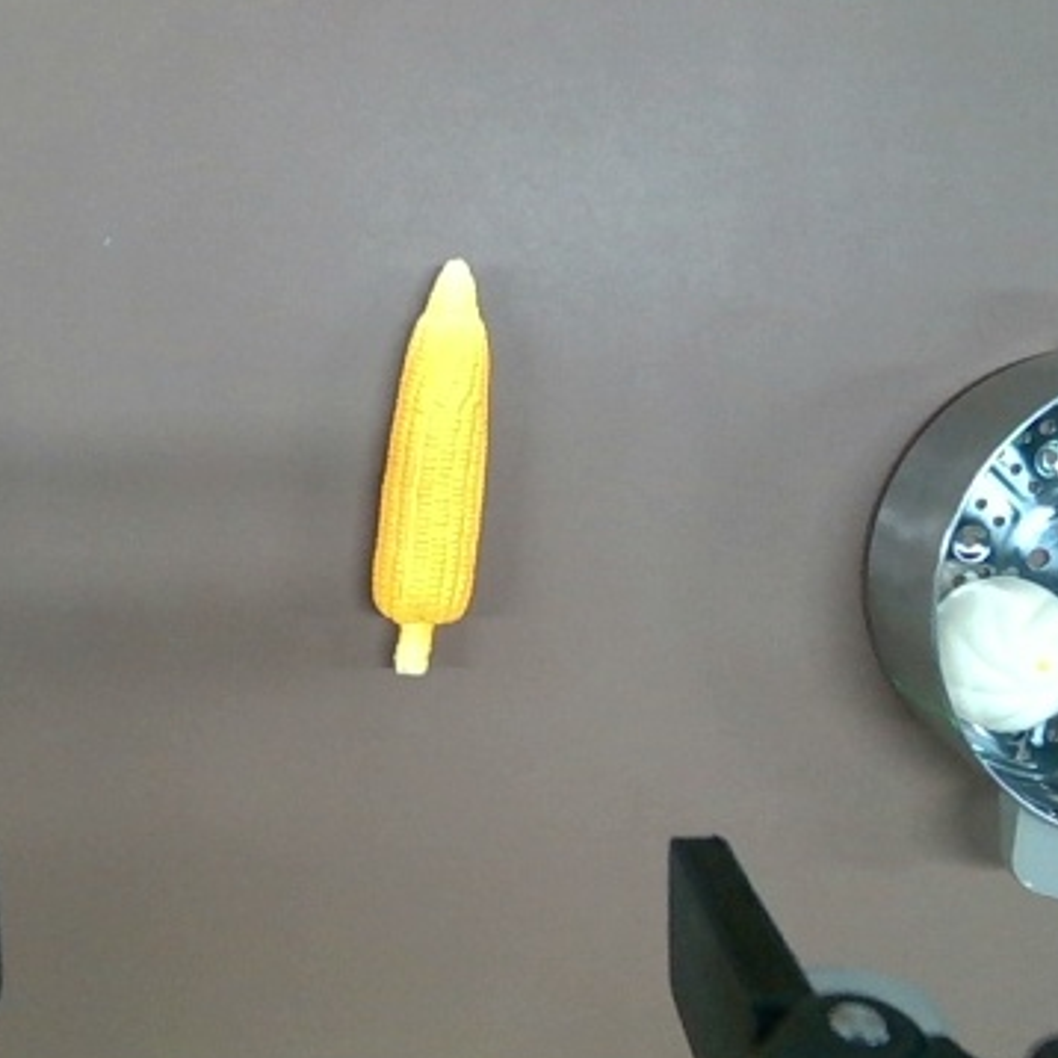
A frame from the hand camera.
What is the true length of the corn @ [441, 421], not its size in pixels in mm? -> Approximately 208 millimetres.
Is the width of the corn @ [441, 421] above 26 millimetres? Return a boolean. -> True
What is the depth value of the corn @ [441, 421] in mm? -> Approximately 545 millimetres.
